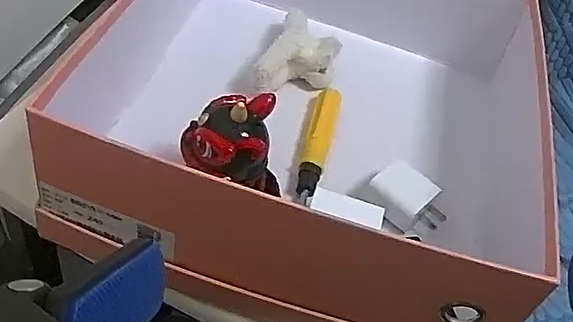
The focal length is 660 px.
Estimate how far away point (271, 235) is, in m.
0.393
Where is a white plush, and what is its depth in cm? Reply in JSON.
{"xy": [300, 57], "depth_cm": 64.0}
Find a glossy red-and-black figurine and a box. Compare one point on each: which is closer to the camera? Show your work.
Glossy red-and-black figurine: pixel (229, 142), depth ≈ 46.2 cm
Box: pixel (438, 65), depth ≈ 69.8 cm
Depths: 46.2 < 69.8
Answer: glossy red-and-black figurine
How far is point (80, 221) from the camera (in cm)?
42.1
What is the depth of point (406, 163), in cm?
60.3
